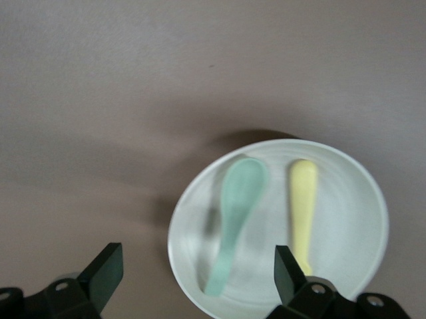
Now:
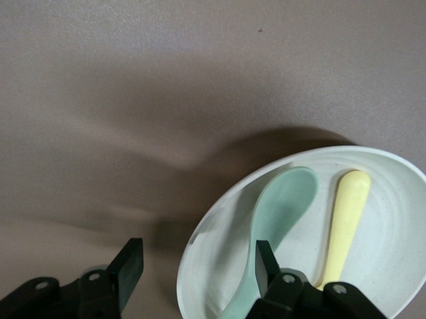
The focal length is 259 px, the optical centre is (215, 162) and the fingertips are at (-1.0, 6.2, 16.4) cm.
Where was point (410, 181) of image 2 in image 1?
[351, 169]
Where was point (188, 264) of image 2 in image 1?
[175, 234]
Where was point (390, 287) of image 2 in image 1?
[357, 262]
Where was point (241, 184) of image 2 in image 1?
[208, 173]
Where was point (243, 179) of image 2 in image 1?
[206, 168]
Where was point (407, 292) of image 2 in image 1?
[370, 264]
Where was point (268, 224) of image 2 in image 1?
[235, 204]
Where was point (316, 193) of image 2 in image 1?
[272, 180]
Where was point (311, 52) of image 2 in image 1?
[251, 76]
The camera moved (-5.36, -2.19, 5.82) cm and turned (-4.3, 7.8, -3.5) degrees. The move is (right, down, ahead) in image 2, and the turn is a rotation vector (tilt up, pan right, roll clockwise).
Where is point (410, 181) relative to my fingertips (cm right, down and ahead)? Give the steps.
In image 1: (351, 169)
Lens distortion: small
With the camera's turn undone = (351, 169) rotated by (4.3, -7.8, 3.5) degrees = (309, 156)
Parallax in x = 309 - 410 = -101 px
Pixels from centre = 309 - 215 = 94 px
Depth = (focal length * move right - pixels from centre * move ahead) / parallax = (259 * (-5.36) - 94 * 5.82) / (-101) = (-1388.24 - 547.08) / (-101) = -1935.32 / (-101) = 19.2 cm
Right of the camera: about 14.7 cm
Down from the camera: about 1.5 cm
Offset = (right, down, depth) - fingertips = (14.7, 1.5, 19.2) - (-1.0, 6.2, 16.4) = (15.7, -4.7, 2.8) cm
Would closing now pinch that exact spot? no
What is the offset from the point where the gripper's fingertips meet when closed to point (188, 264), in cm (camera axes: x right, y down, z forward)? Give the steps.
In image 1: (175, 234)
Lens distortion: small
With the camera's turn undone = (175, 234) rotated by (4.3, -7.8, 3.5) degrees = (135, 212)
Parallax in x = 135 - 188 = -53 px
Pixels from centre = 135 - 215 = -80 px
Depth = (focal length * move right - pixels from centre * move ahead) / parallax = (259 * (-5.36) - (-80) * 5.82) / (-53) = (-1388.24 - (-465.6)) / (-53) = -922.64 / (-53) = 17.4 cm
Right of the camera = (x - centre x) * depth / focal length = (188 - 215) * 17.4 / 259 = -1.8 cm
Down from the camera = (y - centre y) * depth / focal length = (264 - 162) * 17.4 / 259 = 6.9 cm
Offset = (right, down, depth) - fingertips = (-1.8, 6.9, 17.4) - (-1.0, 6.2, 16.4) = (-0.8, 0.7, 1.0) cm
Would closing now pinch that exact spot? maybe
